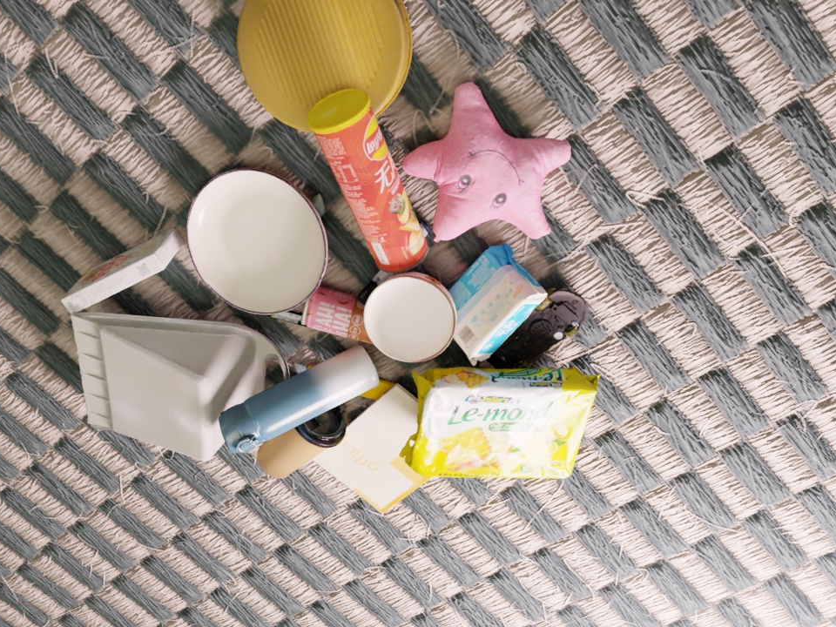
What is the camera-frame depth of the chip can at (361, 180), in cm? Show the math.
Edges: (330, 93), (406, 269)
True size across the view ≈ 21.9 cm
Size in pixels = √((406 - 330)² + (269 - 93)²) = 192 px
Focal length ≈ 800 px
Distance = focal length · true size / size in pixels = 800 · 21.9 / 192 = 91.2 cm
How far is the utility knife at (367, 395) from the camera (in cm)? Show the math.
Edges: (292, 366), (395, 386)
True size across the view ≈ 14.8 cm
Size in pixels = √((395 - 292)² + (386 - 366)²) = 105 px
Distance = focal length · true size / size in pixels = 800 · 14.8 / 105 = 112.8 cm
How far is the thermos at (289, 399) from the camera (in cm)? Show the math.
Edges: (223, 439), (373, 363)
True size across the view ≈ 22.4 cm
Size in pixels = √((373 - 223)² + (439 - 363)²) = 168 px
Distance = focal length · true size / size in pixels = 800 · 22.4 / 168 = 106.7 cm
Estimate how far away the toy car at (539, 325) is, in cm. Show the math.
Edges: (578, 295), (508, 368)
True size across the view ≈ 13.3 cm
Size in pixels = √((578 - 508)² + (368 - 295)²) = 101 px
Distance = focal length · true size / size in pixels = 800 · 13.3 / 101 = 105.3 cm
